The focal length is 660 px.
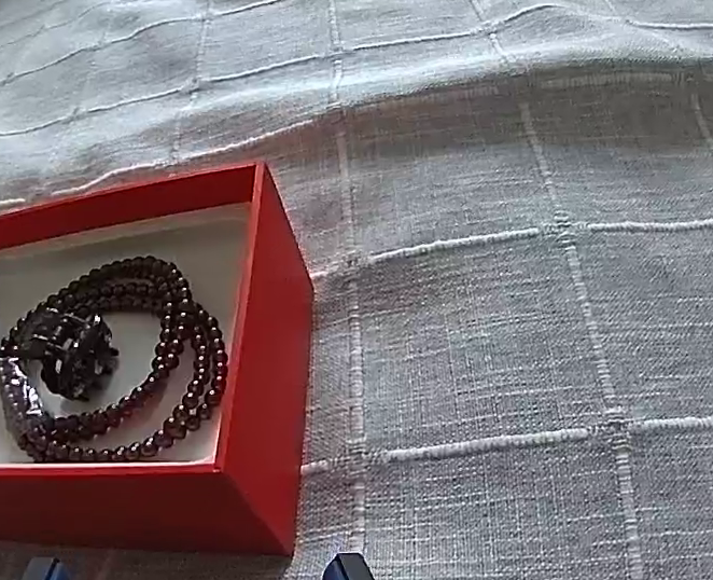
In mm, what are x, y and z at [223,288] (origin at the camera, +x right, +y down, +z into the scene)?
(-35, -1, 175)

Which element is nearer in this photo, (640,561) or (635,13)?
(640,561)

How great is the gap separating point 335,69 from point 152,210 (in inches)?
5.58

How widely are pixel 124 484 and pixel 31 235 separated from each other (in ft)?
0.354

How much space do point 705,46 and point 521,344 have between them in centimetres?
16.9

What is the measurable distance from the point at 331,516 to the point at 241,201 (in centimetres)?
9.1

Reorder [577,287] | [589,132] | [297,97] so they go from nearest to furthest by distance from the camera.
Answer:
[577,287]
[589,132]
[297,97]

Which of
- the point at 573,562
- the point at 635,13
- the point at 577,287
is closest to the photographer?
the point at 573,562

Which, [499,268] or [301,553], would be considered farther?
[499,268]

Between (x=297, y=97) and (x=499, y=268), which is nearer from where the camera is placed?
(x=499, y=268)

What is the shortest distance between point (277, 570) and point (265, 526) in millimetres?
21

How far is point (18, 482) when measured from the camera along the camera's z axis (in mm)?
132

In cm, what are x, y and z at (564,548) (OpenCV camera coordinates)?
(5.5, 6.1, 15.3)

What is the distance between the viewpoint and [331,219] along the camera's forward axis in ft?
0.777

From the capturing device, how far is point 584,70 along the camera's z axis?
243 millimetres

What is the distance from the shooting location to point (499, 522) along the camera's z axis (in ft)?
0.527

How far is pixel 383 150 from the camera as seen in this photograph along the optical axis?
0.251 metres

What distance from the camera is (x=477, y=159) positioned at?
24.0cm

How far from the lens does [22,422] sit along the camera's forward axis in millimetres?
157

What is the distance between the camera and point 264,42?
0.327 m

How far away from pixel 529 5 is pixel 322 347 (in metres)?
0.204

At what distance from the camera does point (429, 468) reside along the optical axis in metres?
0.174

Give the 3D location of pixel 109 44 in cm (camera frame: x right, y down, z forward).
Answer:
(-14.1, -15.5, 36.8)
